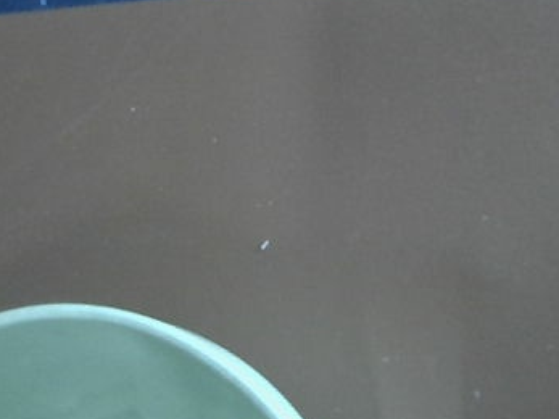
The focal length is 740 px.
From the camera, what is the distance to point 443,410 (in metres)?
0.201

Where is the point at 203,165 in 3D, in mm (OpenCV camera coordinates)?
(-22, -13, 222)

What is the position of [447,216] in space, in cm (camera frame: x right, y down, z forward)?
(4.6, 0.2, 20.3)

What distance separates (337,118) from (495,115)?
0.044 meters

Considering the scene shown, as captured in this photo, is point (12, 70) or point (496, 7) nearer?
point (496, 7)

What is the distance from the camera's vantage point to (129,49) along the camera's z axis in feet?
0.757

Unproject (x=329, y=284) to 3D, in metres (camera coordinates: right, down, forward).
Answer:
(0.014, 0.021, 0.211)

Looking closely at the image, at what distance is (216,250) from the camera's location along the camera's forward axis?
220 mm

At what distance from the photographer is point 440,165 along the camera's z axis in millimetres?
204

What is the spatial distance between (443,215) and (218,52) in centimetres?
8.2

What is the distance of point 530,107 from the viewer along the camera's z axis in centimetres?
19.9

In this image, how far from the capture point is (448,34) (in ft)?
0.674

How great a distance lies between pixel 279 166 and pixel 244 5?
50 millimetres

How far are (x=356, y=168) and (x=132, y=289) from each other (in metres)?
0.076

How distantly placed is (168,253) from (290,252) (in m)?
0.038

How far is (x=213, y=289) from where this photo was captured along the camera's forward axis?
8.65 inches

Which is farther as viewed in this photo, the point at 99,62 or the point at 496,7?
the point at 99,62

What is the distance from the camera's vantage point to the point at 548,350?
7.67 inches

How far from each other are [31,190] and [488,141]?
0.140 metres

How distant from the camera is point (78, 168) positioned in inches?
9.18

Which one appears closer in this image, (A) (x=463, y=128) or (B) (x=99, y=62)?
(A) (x=463, y=128)
